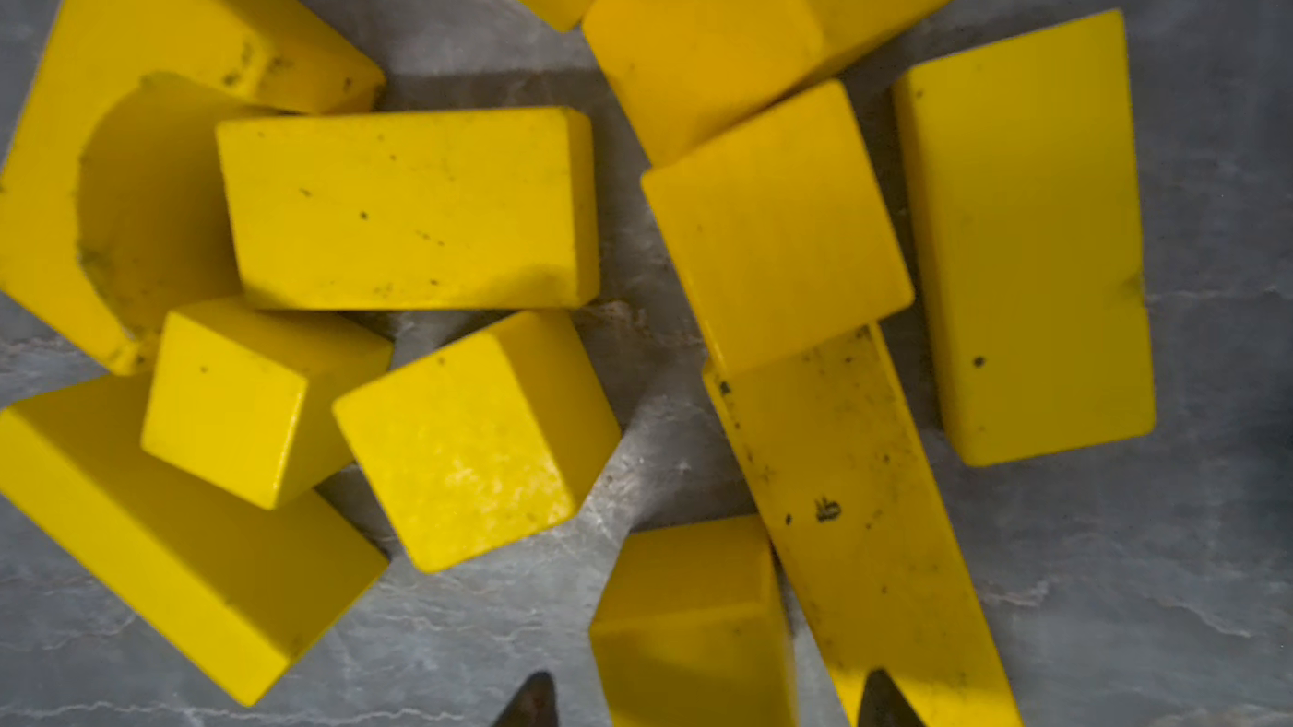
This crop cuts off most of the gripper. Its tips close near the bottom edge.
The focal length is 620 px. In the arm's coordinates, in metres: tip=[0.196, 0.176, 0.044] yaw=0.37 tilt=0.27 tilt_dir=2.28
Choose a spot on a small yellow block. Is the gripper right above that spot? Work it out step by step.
Small yellow block: at (694, 651)
Going straight down, the gripper lands at: (708, 687)
Offset right in the image: about -0.002 m
Offset up in the image: about 0.005 m
Image right, in the arm's axes = (cos(yaw), sin(yaw)) = (cos(0.37), sin(0.37)) = (0.932, 0.362)
Image up, in the arm's axes = (-sin(yaw), cos(yaw)) = (-0.362, 0.932)
Move = offset right * image right + offset up * image up = -0.002 * (0.932, 0.362) + 0.005 * (-0.362, 0.932) = (-0.004, 0.004) m
Target = tip + move = (0.196, 0.176) + (-0.004, 0.004) = (0.192, 0.180) m
Distance to move = sqrt((-0.004)^2 + 0.004^2) = 0.006 m
Lined up (within 0.02 m)? 0.006 < 0.02, so yes
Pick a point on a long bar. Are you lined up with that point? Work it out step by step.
Long bar: at (867, 531)
Going straight down, the gripper lands at: (708, 687)
Offset right in the image: about 0.026 m
Offset up in the image: about 0.020 m
Image right, in the arm's axes = (cos(yaw), sin(yaw)) = (cos(0.37), sin(0.37)) = (0.932, 0.362)
Image up, in the arm's axes = (-sin(yaw), cos(yaw)) = (-0.362, 0.932)
Move = offset right * image right + offset up * image up = 0.026 * (0.932, 0.362) + 0.020 * (-0.362, 0.932) = (0.017, 0.028) m
Target = tip + move = (0.196, 0.176) + (0.017, 0.028) = (0.213, 0.204) m
Distance to move = sqrt(0.017^2 + 0.028^2) = 0.033 m
Lined up (within 0.02 m)? 0.033 >= 0.02, so no
